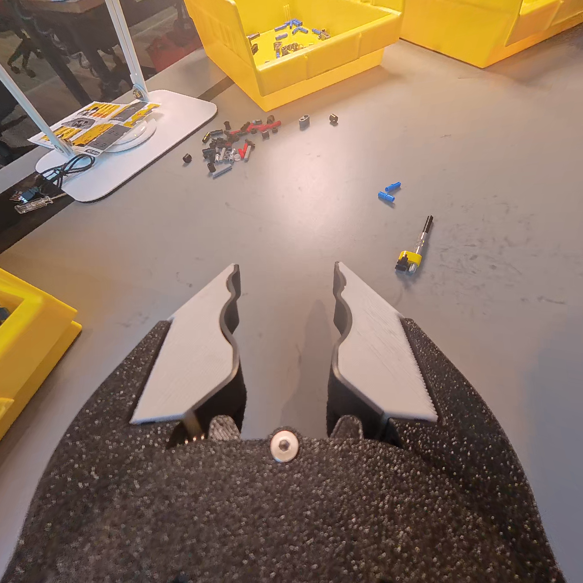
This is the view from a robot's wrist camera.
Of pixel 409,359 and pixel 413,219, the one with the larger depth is pixel 413,219.
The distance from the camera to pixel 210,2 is 29 cm.
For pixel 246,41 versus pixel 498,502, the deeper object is pixel 246,41.
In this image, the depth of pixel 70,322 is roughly 18 cm.
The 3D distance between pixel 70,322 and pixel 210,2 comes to 39 cm.
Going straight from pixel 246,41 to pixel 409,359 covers 35 cm.
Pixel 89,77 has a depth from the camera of 200 cm.
